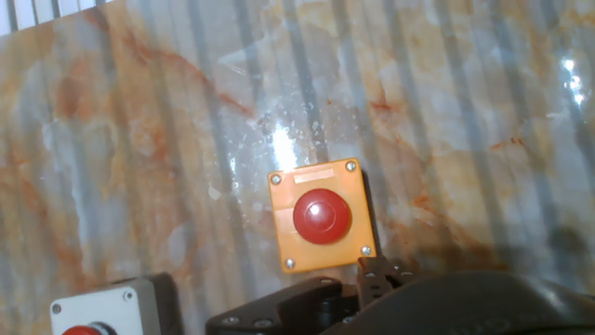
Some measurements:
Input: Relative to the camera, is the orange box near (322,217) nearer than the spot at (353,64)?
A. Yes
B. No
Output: A
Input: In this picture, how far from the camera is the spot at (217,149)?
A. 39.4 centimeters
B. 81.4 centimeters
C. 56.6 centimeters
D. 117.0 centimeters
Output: A
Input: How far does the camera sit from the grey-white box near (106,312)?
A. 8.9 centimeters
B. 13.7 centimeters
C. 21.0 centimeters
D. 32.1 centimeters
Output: D
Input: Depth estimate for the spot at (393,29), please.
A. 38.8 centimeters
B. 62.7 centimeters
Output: A
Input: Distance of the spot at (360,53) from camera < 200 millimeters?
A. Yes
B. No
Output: B
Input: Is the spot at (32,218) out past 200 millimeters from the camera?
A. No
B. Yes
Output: B
